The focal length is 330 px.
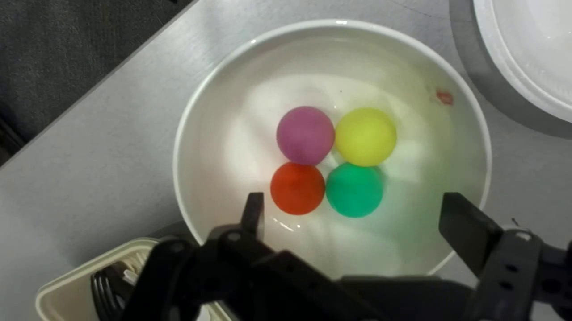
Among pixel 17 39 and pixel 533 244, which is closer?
pixel 533 244

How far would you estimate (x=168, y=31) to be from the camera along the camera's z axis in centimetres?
23.5

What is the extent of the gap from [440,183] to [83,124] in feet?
0.907

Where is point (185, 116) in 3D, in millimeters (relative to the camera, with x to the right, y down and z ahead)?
(-54, -24, 175)

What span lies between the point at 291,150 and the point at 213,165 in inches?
2.16

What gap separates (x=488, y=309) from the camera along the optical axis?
0.242 feet

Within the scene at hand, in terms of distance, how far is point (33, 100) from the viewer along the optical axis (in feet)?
3.789

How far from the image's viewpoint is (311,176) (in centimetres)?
23.2

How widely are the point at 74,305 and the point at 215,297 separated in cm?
28.2

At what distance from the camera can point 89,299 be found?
325 mm

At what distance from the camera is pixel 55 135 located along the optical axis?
0.908ft

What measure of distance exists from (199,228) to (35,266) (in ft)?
0.802

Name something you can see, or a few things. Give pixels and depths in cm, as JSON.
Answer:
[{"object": "pink ball", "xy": [305, 136], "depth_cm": 21.3}, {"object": "yellow ball", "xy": [365, 137], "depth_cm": 20.9}, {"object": "green ball", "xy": [354, 191], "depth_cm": 22.3}, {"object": "orange-red ball", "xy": [297, 188], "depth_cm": 23.1}]

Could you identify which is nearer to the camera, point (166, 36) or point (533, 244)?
point (533, 244)

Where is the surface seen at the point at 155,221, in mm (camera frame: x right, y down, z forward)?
(-121, 55, 302)

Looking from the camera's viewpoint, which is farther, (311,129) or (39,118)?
(39,118)

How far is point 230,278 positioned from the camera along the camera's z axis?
11.6 cm

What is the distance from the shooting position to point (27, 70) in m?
1.117
